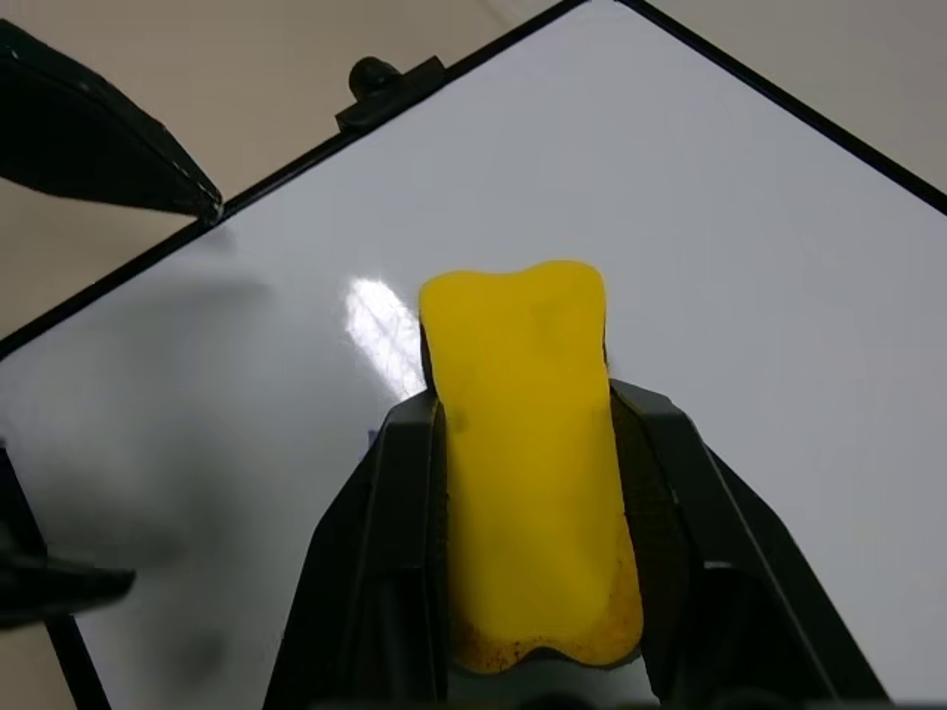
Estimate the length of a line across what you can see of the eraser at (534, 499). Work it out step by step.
Real size ≈ 6.2 cm
Endpoints: (512, 273), (550, 648)
Size in pixels = sqrt((550 - 512)^2 + (648 - 273)^2) = 377 px
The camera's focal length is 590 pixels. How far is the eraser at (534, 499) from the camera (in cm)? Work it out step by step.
Depth = focal length * real size / size in pixels = 590 * 6.2 / 377 = 9.7 cm
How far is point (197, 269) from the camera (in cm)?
13.4
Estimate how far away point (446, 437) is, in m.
0.093
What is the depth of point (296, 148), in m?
0.151
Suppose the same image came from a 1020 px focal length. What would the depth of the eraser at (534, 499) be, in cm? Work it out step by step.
Depth = focal length * real size / size in pixels = 1020 * 6.2 / 377 = 16.8 cm
